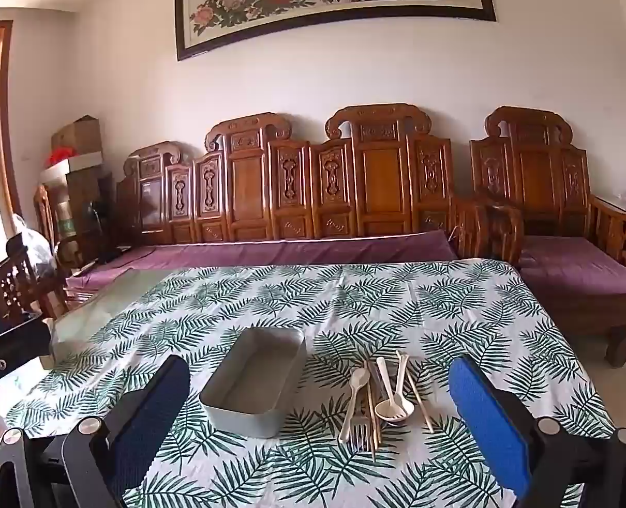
Pixel [336, 325] and pixel [560, 186] differ in depth, and the closer of them is pixel [336, 325].
Measured from the camera, the closer of pixel [189, 308] and pixel [584, 229] is pixel [189, 308].
Pixel [565, 298] is at a depth of 82 centimeters.
In this image, the depth of pixel [399, 77] is roughly 138 centimeters.
distance from pixel [399, 77] to pixel [560, 186] is roughly 99 centimeters
Pixel [457, 30] sits 120 centimeters from the camera.
